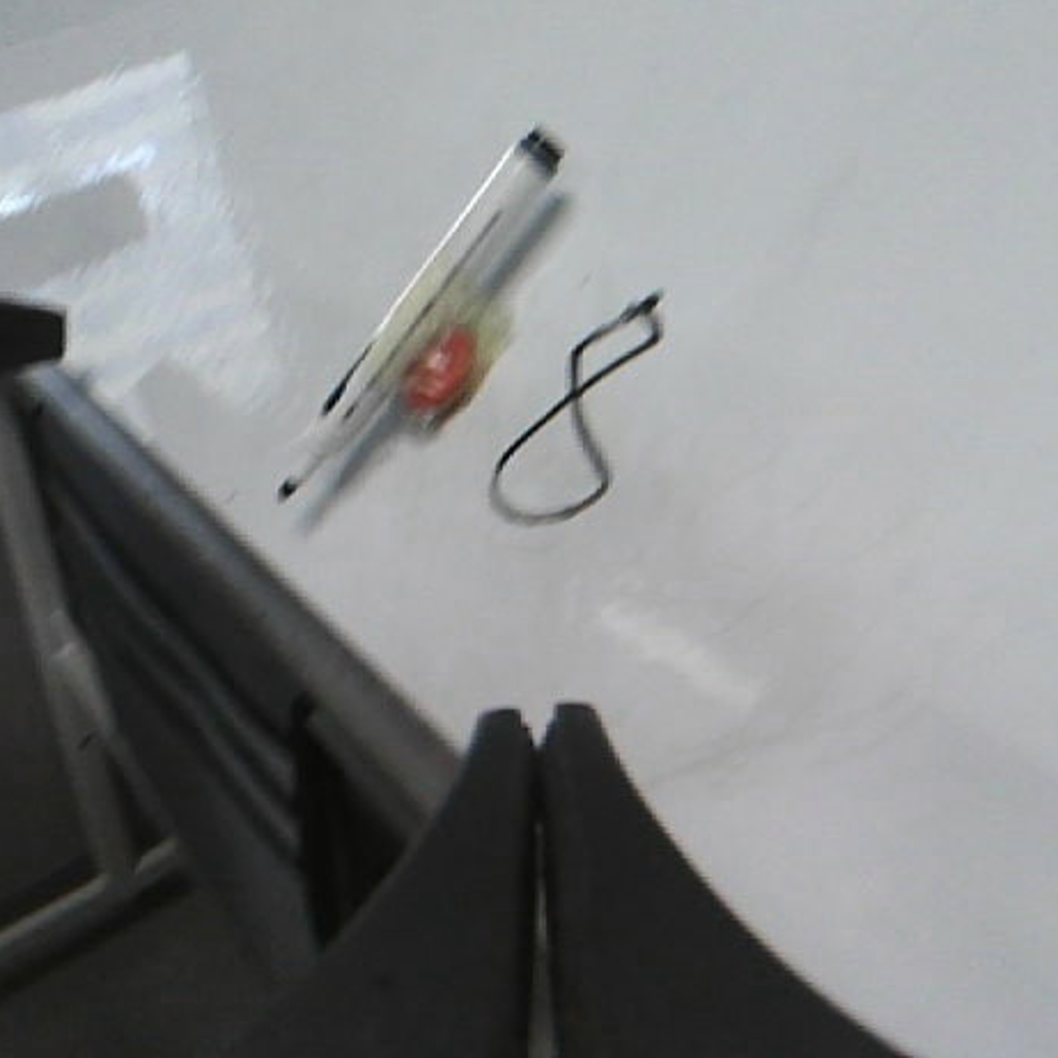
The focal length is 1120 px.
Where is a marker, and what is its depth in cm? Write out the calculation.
Pixel: (494, 221)
Opposite edges: (294, 492), (554, 142)
Size in the image = sqrt((554 - 294)^2 + (492 - 142)^2) = 436 px
Real size ≈ 14.8 cm
Depth = focal length * real size / size in the image = 1120 * 14.8 / 436 = 38.0 cm
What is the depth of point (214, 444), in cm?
43.8
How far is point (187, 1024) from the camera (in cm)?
127.0
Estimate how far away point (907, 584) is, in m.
0.24
